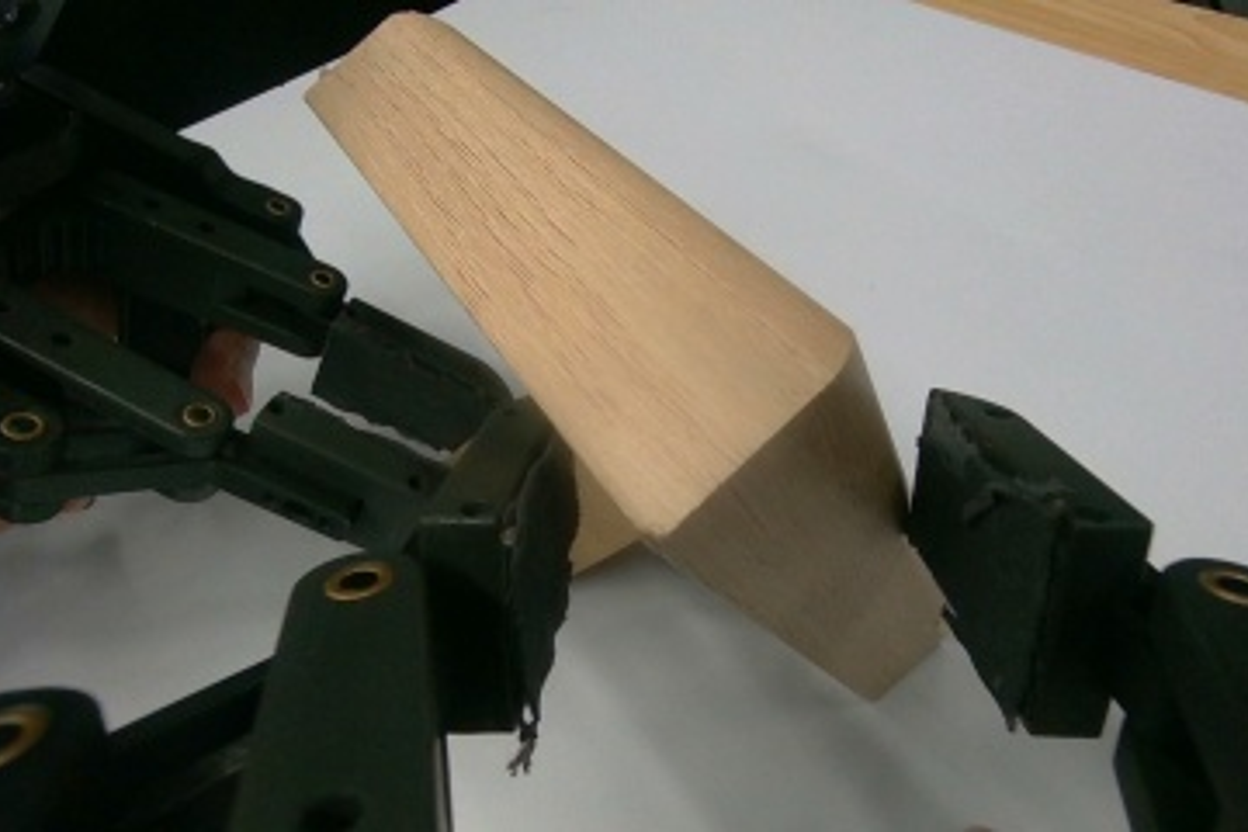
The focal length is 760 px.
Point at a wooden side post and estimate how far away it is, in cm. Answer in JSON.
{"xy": [691, 369], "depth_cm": 7.6}
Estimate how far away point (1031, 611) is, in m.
0.072
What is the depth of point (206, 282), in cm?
15.3
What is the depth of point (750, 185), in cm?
29.1
